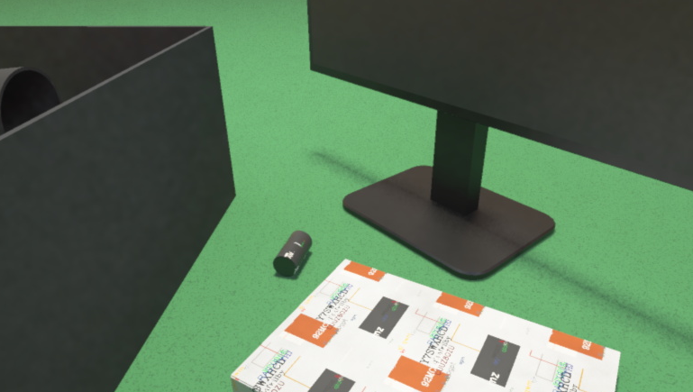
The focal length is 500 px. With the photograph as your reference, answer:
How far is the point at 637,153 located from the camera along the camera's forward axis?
41.0 cm

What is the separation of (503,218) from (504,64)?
0.192 metres

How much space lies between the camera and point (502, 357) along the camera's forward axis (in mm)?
386

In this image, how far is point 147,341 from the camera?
43.6 cm

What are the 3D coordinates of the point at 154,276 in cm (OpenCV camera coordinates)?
(-17.3, 7.2, 44.7)

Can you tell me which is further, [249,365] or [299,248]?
[299,248]

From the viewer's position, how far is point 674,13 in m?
0.359

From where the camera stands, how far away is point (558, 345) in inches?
15.57

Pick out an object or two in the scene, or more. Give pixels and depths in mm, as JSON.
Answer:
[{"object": "monitor", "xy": [530, 81], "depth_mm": 463}, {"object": "battery", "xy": [292, 253], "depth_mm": 508}, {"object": "book", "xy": [418, 356], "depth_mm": 387}]

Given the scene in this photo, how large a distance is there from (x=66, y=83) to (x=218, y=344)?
0.400 m

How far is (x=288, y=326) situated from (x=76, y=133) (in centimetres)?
21.9

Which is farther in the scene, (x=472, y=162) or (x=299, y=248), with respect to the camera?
(x=472, y=162)

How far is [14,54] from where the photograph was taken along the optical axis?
23.63 inches

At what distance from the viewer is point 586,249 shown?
55.0cm

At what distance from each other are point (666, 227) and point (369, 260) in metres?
0.356

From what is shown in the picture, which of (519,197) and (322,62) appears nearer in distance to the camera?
(519,197)

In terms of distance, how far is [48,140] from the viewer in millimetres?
304

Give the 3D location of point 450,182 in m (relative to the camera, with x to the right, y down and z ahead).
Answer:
(0.124, -0.016, 0.596)
